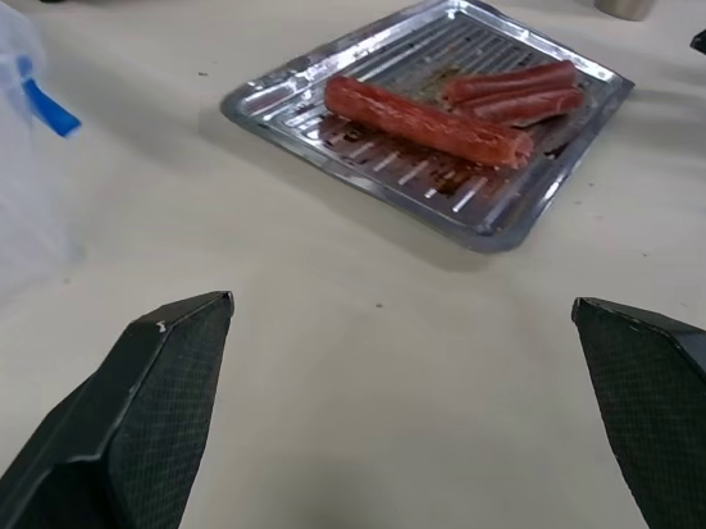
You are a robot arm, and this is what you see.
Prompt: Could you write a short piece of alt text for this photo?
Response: Reddish sausage-like pieces lie on a ridged metal tray on a pale table, with two dark gripper fingers in the foreground.

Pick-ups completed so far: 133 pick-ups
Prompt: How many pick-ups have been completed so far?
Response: So far, 133 pick-ups have been completed.

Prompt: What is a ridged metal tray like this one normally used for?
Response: It is normally used for cooking or holding food while fat and juices drain into the grooves.

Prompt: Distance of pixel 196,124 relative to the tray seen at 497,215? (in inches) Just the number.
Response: 5.8

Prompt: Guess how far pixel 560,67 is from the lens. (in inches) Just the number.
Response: 10.9

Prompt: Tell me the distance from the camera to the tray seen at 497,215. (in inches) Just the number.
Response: 8.5

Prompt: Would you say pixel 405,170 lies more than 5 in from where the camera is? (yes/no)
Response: yes

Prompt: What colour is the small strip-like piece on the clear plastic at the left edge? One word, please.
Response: Blue

